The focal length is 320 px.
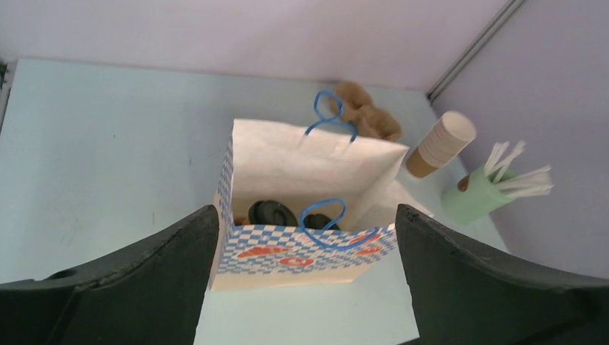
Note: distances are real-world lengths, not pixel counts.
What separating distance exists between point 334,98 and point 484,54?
507mm

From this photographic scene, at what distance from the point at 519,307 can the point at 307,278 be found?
0.54m

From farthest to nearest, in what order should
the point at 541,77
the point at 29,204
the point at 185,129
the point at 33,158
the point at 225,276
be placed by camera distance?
the point at 541,77
the point at 185,129
the point at 33,158
the point at 29,204
the point at 225,276

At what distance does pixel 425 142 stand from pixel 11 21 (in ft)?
2.93

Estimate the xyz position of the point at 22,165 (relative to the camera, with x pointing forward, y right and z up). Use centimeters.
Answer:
(56.4, -49.3, 1.2)

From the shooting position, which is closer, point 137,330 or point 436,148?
point 137,330

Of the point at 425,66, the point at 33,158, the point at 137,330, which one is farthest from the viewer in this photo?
the point at 425,66

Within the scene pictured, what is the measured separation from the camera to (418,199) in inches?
32.90

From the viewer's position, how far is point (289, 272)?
50.4cm

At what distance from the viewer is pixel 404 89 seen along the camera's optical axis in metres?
1.08

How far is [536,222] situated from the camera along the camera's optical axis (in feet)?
2.79

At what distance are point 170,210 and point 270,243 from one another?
0.30 meters

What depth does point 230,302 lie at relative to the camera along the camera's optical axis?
0.56 m

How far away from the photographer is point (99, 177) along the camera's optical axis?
23.52 inches

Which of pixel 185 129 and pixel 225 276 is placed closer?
pixel 225 276

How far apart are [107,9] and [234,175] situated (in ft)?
1.42

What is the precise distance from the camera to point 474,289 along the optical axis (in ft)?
0.26

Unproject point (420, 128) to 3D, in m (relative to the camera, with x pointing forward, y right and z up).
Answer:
(0.999, 0.364, 0.139)

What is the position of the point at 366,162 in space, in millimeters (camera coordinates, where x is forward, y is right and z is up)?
(531, 103, 17)

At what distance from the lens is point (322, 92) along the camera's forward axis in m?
0.88

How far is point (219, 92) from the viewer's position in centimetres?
80.0

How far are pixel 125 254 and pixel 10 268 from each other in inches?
22.34

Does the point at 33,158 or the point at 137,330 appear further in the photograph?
the point at 33,158
